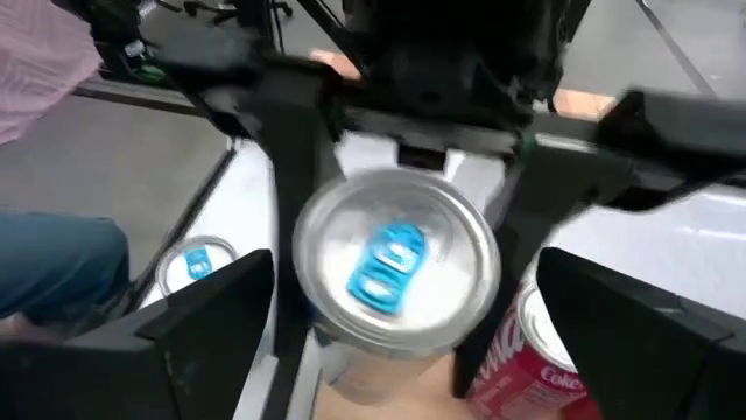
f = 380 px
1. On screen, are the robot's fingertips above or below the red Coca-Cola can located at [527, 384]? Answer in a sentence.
The robot's fingertips appear above the red Coca-Cola can located at [527, 384] in the shot.
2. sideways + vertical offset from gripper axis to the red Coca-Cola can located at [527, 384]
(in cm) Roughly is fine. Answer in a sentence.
To line the gripper up with the red Coca-Cola can located at [527, 384] in its own frame, it should move 7 cm to the right and 11 cm down.
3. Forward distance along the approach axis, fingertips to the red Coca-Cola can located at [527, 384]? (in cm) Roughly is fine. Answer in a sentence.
The remaining forward travel before the fingers are even with the red Coca-Cola can located at [527, 384] is 6 cm.
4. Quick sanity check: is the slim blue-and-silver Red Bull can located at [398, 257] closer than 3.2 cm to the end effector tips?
yes
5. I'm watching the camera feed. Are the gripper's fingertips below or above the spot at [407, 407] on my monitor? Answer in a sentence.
The gripper's fingertips appear above the spot at [407, 407] in the image.
